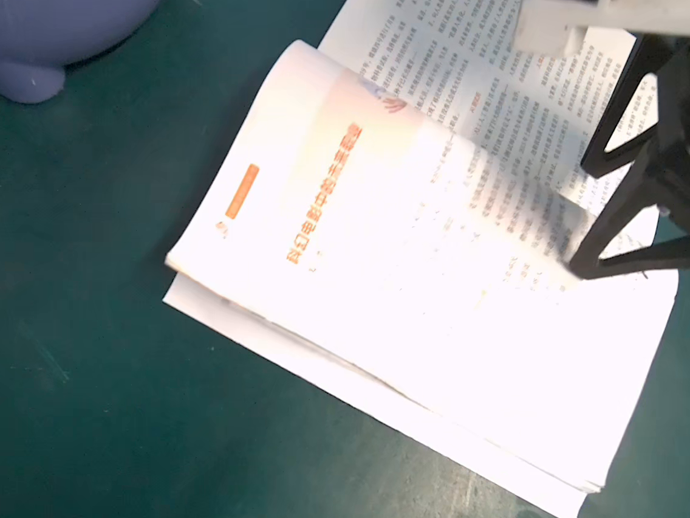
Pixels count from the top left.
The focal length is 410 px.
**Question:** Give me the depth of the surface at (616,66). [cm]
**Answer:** 31.7 cm

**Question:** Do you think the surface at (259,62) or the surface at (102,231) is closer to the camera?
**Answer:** the surface at (102,231)

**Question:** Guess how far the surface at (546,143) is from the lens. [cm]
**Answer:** 28.2 cm

